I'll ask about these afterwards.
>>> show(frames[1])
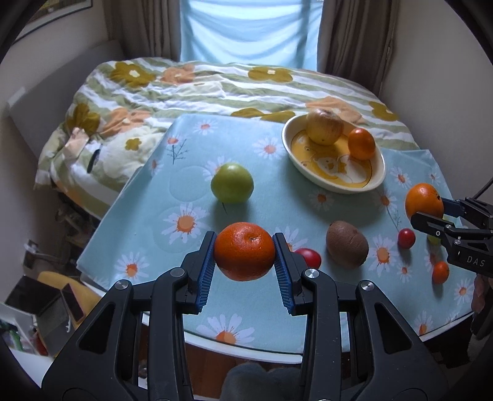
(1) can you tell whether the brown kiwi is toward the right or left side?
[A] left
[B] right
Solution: [B] right
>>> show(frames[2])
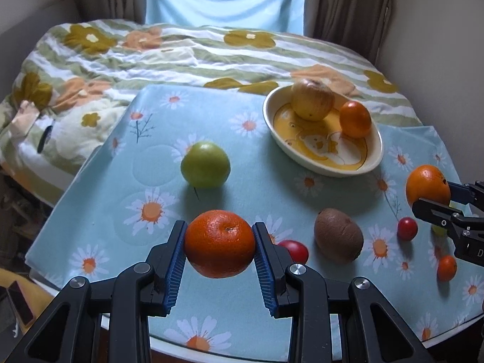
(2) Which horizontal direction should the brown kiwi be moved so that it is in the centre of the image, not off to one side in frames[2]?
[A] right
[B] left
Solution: [B] left
